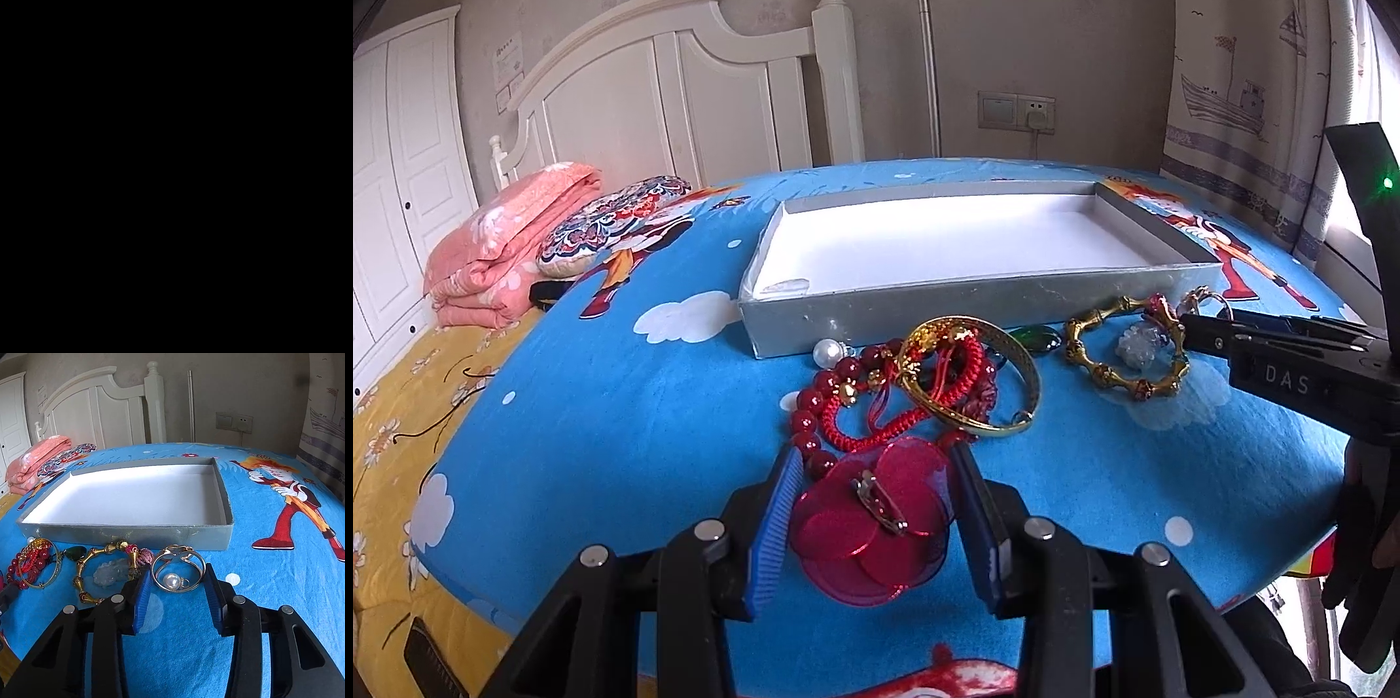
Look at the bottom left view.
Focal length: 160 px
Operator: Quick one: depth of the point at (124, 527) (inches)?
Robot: I'd estimate 5.3 in.
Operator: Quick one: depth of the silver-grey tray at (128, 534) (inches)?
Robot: I'd estimate 5.5 in.
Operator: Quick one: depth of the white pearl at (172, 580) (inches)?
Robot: I'd estimate 4.6 in.
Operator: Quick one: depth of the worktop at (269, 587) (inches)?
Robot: I'd estimate 4.4 in.
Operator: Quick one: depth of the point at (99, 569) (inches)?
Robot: I'd estimate 5.0 in.
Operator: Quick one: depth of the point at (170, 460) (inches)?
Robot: I'd estimate 10.3 in.
